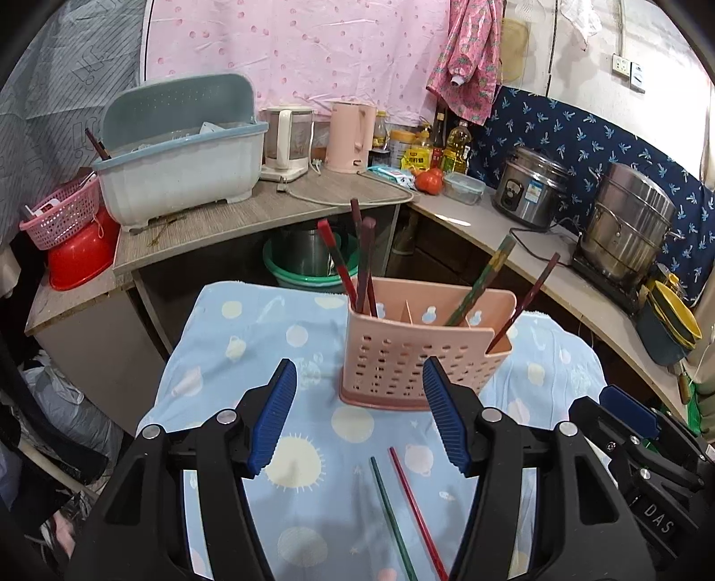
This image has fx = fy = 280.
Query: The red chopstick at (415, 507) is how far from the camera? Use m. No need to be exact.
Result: Roughly 0.22 metres.
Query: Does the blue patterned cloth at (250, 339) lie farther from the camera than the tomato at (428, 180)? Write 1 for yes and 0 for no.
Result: 0
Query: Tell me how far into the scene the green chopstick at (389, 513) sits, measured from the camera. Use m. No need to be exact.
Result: Roughly 0.21 metres.
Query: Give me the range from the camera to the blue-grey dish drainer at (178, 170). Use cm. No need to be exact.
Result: Roughly 43 centimetres.
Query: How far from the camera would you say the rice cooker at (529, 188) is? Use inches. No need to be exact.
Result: Roughly 29 inches.
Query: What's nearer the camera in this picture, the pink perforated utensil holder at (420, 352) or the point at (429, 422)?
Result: The pink perforated utensil holder at (420, 352).
